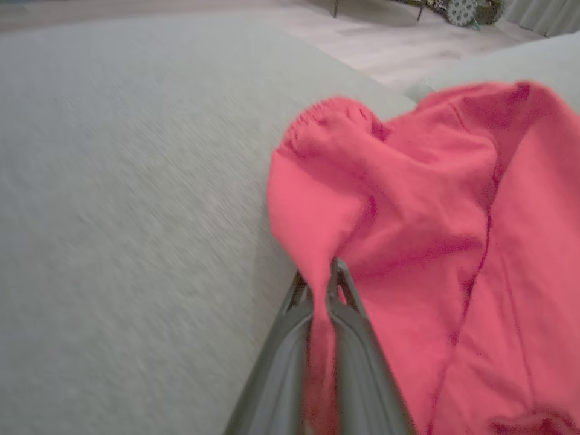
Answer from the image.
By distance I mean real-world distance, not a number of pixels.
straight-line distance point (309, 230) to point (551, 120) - 142 millimeters
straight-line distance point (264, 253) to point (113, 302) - 70 millimeters
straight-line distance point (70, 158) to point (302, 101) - 177 millimeters
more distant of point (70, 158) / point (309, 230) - Point (70, 158)
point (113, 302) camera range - 136 millimeters
